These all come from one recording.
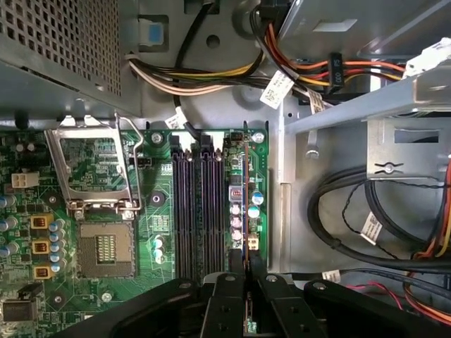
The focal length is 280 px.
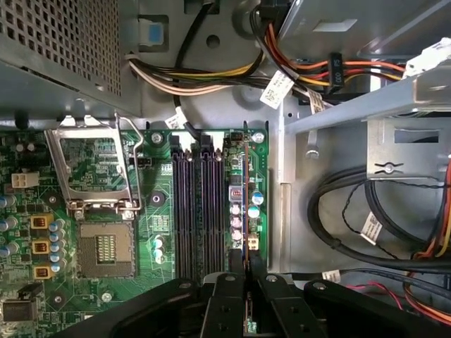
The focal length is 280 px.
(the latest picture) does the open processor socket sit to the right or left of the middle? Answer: left
